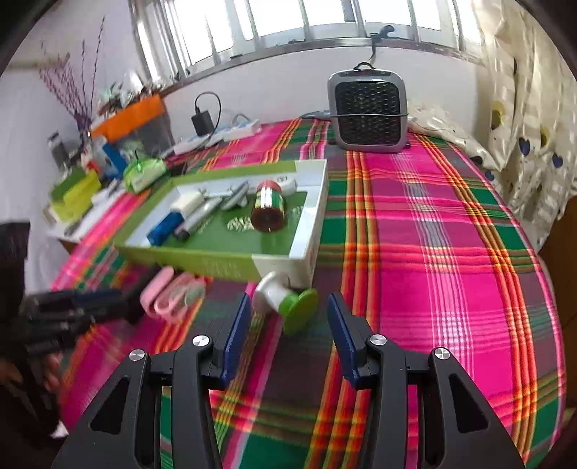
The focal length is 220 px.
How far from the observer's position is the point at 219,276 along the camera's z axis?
7.25 inches

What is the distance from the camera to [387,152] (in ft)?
0.983

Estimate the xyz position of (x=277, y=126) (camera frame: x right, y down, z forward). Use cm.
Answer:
(-2.4, -29.6, 51.3)

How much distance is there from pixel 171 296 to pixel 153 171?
342mm

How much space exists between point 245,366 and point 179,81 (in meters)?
0.791

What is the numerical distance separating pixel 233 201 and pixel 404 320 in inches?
8.01

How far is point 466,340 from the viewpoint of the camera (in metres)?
0.102

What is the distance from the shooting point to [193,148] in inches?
20.56

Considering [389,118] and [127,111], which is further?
[127,111]

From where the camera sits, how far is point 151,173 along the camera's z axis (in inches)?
15.11

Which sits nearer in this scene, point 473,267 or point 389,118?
point 473,267

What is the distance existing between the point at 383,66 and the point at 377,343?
23.34 inches

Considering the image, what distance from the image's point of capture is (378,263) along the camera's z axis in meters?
0.166

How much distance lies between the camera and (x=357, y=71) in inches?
9.12

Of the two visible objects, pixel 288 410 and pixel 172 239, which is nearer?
pixel 288 410

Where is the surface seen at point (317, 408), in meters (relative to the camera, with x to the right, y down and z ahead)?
(0.018, 0.097, 0.102)

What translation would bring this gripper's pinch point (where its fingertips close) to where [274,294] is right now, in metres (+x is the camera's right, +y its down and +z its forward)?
(-0.009, -0.004, 0.004)

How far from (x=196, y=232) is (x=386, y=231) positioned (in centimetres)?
20.3

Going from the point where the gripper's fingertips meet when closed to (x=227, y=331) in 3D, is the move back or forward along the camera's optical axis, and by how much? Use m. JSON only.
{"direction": "back", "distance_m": 0.046}

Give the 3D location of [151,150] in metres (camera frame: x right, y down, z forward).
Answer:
(-0.451, -0.303, 0.592)

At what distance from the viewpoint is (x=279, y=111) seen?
543 millimetres

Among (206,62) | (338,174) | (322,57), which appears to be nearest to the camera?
(338,174)

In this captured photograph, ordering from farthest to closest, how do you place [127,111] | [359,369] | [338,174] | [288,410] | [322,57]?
[127,111] → [322,57] → [338,174] → [288,410] → [359,369]

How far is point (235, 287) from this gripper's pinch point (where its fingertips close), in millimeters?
66

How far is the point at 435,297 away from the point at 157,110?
826 millimetres

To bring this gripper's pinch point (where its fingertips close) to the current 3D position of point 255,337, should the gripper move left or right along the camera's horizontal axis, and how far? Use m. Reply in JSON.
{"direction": "left", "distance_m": 0.023}

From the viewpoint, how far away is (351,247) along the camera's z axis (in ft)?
0.605
